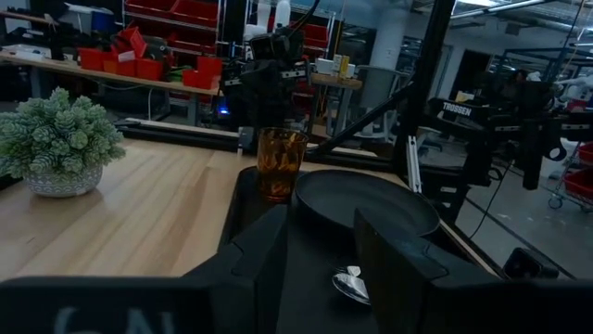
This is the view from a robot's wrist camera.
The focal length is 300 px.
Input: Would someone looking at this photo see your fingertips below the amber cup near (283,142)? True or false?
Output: True.
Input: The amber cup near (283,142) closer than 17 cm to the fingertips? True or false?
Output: False.
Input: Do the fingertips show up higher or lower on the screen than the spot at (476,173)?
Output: Lower.
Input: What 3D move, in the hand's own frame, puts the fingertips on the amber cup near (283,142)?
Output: Left by 3.7 cm, down by 7.0 cm, forward by 37.9 cm.
